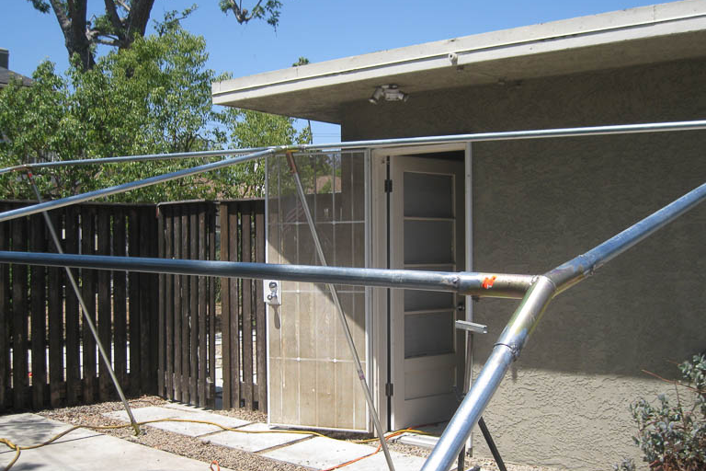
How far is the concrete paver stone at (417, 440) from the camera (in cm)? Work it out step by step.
Edge pixels: (397, 437), (435, 444)
True size ~ 32.9 cm
Size in the image = sqrt((435 - 397)**2 + (444 - 437)**2) = 39 px
Focal length ~ 720 px
Depth = focal length * true size / size in the image = 720 * 32.9 / 39 = 607.4 cm
